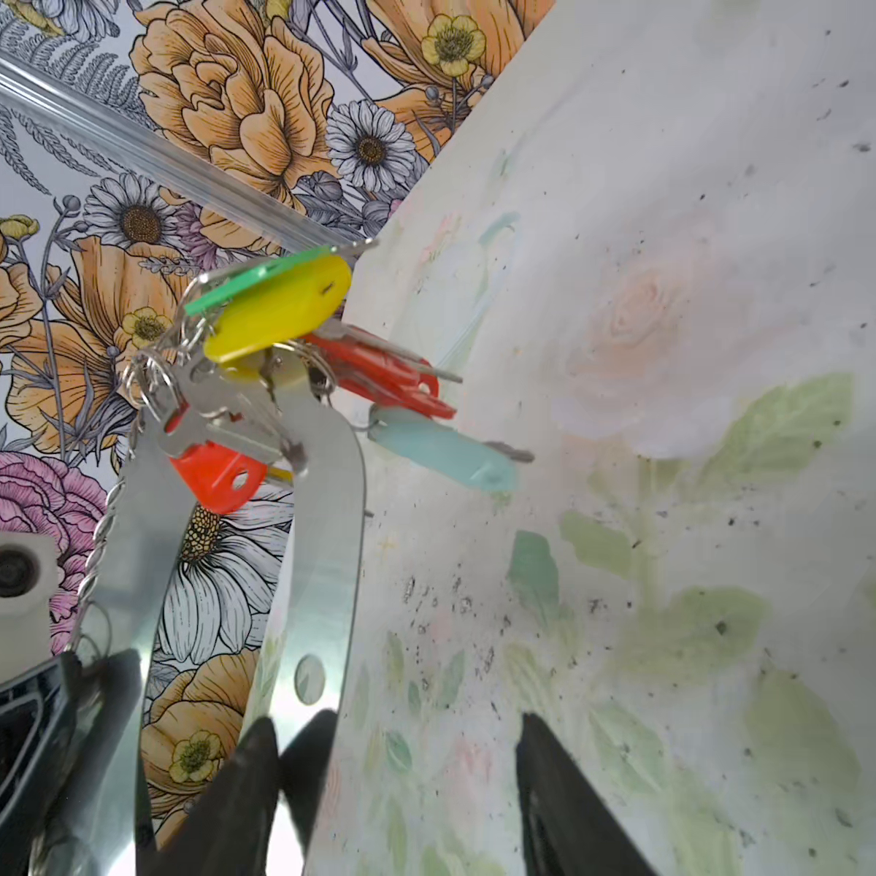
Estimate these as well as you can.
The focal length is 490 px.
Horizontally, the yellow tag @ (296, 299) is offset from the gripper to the left.
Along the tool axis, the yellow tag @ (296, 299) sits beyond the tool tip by 67 mm.
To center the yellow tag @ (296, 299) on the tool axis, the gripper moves 24 mm left and 66 mm up.
